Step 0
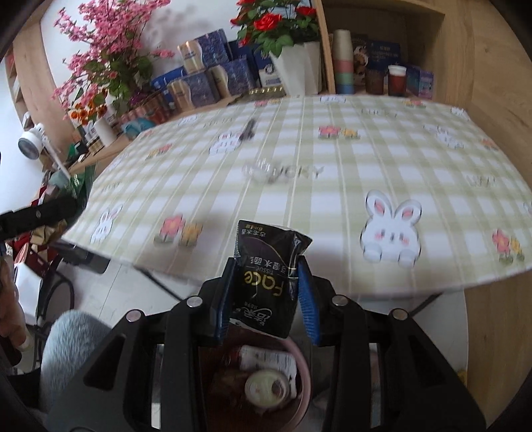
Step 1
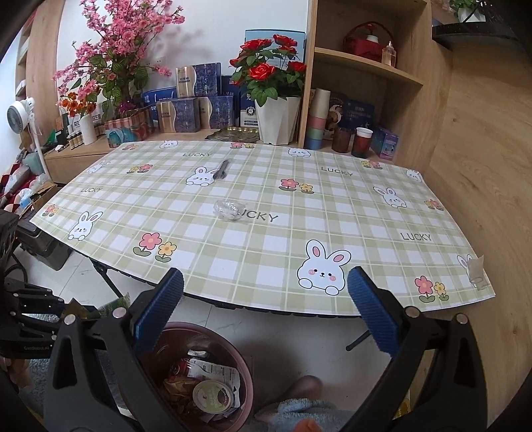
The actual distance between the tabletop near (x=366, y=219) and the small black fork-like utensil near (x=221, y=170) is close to thirty-six centimetres.
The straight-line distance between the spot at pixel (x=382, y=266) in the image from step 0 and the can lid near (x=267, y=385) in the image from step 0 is thirty-four centimetres.
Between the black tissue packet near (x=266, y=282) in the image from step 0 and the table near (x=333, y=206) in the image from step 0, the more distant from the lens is the table.
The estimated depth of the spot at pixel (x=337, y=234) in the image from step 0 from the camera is twenty-one centimetres.
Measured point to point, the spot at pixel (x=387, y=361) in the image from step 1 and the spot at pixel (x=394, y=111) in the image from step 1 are one hundred four centimetres apart.
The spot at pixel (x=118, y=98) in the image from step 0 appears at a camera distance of eighty-four centimetres.
